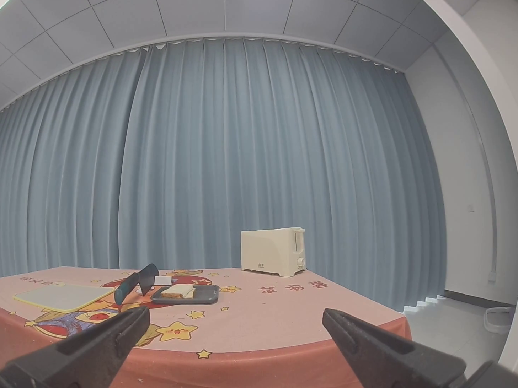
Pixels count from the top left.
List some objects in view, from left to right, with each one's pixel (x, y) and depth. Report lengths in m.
- bread slice: [177, 291], 0.399 m
- dark gray tray: [203, 294], 0.420 m
- cream toaster: [281, 252], 0.596 m

